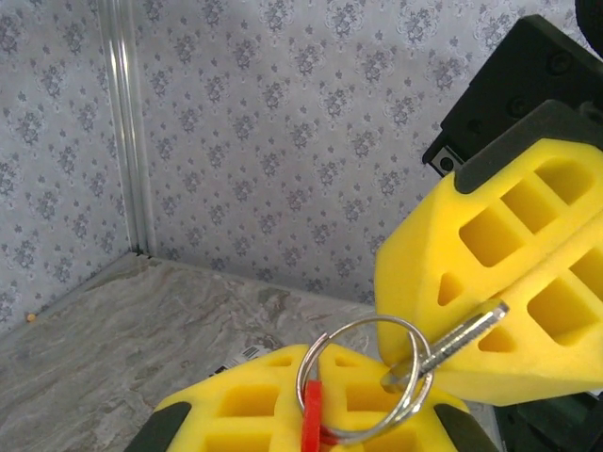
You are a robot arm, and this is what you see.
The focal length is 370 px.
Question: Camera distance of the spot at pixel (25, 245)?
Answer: About 599 mm from the camera.

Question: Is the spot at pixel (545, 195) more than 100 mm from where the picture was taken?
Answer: No

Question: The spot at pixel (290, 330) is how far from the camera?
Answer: The camera is 634 mm from the spot at pixel (290, 330).

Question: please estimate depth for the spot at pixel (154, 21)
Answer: Maybe 669 mm.

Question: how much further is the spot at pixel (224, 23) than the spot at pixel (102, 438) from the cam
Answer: 206 mm.

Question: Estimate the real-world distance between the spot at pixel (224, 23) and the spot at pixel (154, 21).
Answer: It's about 138 mm.

